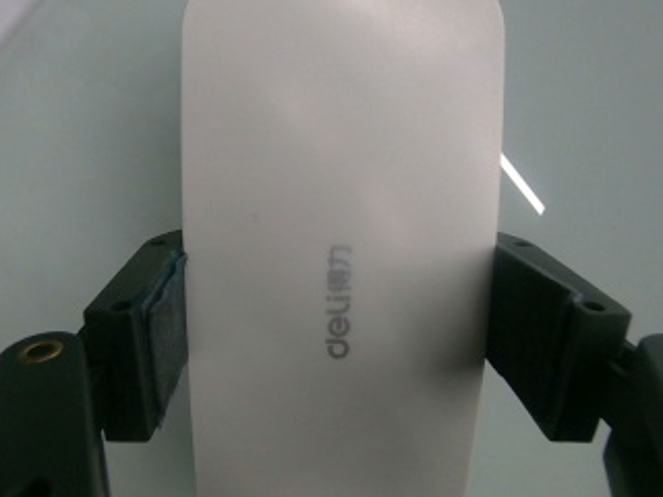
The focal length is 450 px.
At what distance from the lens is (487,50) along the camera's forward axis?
8.7 cm

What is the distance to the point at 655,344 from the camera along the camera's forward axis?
0.228 feet

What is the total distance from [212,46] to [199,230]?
0.113 ft

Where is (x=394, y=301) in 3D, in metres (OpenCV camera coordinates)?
(0.012, 0.010, 0.090)

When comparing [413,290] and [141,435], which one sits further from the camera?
[413,290]

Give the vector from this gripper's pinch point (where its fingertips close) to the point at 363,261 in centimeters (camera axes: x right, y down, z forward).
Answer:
(0.6, -0.4, -2.4)

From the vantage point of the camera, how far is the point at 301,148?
0.085 meters

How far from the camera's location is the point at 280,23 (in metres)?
0.083

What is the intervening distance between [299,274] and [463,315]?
3.4 centimetres

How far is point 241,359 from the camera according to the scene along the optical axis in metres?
0.089

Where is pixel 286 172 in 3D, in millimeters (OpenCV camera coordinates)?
(-9, -14, 85)

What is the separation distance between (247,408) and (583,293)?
2.55 inches

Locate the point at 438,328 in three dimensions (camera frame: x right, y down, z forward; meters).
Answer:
(0.021, 0.016, 0.092)

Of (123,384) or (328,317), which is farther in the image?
(328,317)

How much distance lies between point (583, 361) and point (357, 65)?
0.208 ft

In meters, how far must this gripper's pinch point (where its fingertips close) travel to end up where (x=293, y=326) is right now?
0.027

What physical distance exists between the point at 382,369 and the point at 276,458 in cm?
2.9

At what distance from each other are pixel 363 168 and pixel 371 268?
0.019 m

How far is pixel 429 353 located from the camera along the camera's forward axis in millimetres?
92

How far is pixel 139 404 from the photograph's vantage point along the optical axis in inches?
2.67

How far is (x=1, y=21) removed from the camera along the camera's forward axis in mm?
276

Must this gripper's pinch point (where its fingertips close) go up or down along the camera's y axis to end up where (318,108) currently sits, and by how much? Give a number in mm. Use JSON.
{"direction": "up", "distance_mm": 33}

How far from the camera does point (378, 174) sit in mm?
87

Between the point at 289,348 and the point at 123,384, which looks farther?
the point at 289,348

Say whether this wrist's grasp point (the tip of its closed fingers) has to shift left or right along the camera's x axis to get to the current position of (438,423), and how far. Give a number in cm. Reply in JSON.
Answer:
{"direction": "right", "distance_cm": 2.2}
